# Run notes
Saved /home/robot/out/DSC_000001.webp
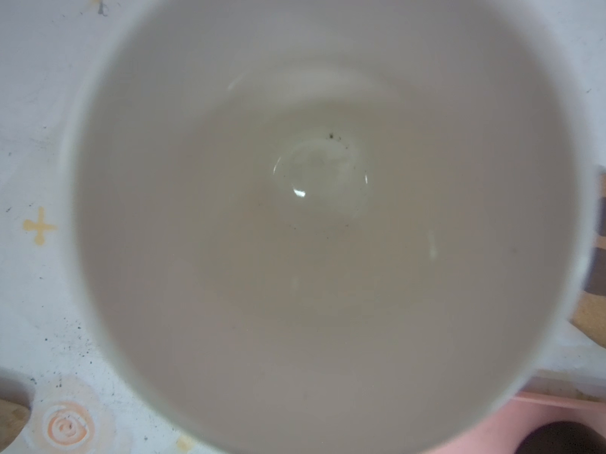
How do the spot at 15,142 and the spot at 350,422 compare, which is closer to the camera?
The spot at 350,422
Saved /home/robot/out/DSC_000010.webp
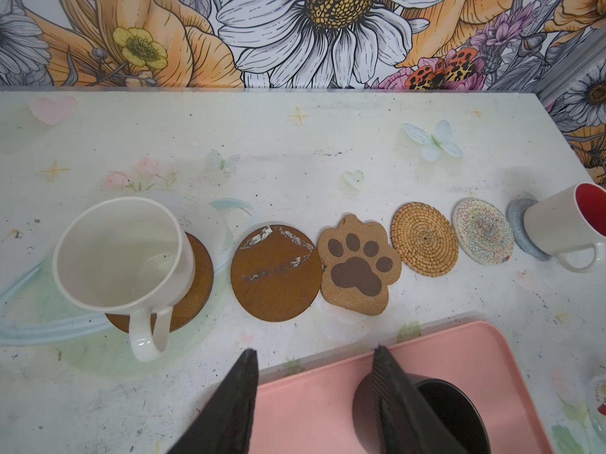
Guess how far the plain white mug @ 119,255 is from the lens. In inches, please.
9.8 inches
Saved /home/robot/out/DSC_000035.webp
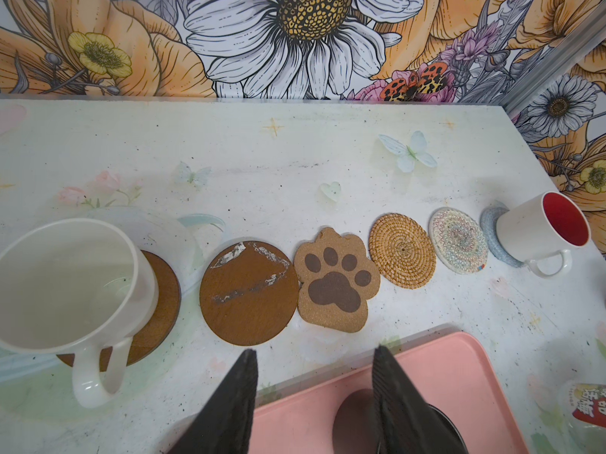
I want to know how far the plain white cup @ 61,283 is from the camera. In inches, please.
8.6 inches
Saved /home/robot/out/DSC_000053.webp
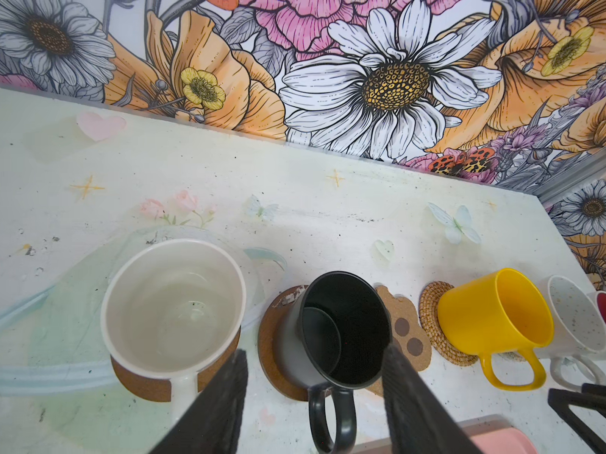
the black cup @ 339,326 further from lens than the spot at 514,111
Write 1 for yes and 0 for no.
0
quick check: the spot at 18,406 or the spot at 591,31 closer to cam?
The spot at 18,406
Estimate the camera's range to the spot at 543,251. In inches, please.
20.5 inches
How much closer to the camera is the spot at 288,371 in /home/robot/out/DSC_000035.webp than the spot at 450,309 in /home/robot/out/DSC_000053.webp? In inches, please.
1.7 inches
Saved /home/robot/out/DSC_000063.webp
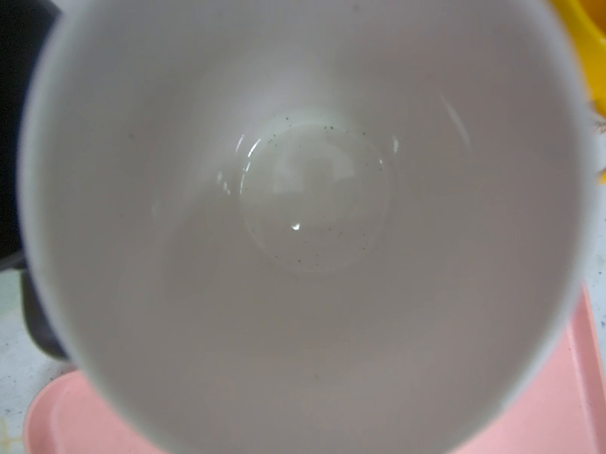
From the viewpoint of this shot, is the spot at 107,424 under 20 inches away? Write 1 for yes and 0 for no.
1
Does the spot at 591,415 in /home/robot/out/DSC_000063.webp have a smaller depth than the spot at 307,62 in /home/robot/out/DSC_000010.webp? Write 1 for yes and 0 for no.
1
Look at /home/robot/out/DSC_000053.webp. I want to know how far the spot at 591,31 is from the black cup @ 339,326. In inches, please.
20.4 inches
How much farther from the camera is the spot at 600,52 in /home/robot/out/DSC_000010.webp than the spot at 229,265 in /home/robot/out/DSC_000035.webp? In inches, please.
7.1 inches
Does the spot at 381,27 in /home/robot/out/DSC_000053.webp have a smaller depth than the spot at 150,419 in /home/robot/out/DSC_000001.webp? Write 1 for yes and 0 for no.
0
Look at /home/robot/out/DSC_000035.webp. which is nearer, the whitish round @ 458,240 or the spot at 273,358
The spot at 273,358
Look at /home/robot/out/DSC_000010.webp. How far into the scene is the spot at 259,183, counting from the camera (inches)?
14.3 inches
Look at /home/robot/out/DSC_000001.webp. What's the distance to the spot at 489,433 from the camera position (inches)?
7.2 inches
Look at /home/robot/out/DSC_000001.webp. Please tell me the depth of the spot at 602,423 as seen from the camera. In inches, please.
7.0 inches
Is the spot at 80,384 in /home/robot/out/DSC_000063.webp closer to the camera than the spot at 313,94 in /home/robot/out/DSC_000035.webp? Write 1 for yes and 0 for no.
1
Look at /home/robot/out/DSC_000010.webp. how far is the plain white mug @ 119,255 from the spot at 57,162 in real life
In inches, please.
7.3 inches
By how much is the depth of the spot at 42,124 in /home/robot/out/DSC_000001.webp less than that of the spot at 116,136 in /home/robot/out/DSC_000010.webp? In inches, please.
7.2 inches
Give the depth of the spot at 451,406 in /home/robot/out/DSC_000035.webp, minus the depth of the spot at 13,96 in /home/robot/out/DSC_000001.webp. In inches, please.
4.9 inches
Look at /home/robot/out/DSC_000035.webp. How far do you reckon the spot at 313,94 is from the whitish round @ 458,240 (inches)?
13.8 inches
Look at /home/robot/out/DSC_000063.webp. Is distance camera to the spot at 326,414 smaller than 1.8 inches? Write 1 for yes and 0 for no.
0
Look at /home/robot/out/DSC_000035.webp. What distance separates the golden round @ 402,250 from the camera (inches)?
14.4 inches
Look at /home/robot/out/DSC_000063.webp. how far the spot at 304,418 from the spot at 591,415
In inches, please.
10.4 inches
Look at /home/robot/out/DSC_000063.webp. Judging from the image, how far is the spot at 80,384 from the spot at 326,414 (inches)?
7.7 inches
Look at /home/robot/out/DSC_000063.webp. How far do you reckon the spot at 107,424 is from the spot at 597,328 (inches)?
14.2 inches
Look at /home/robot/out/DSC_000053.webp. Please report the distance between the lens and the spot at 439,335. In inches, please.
13.4 inches
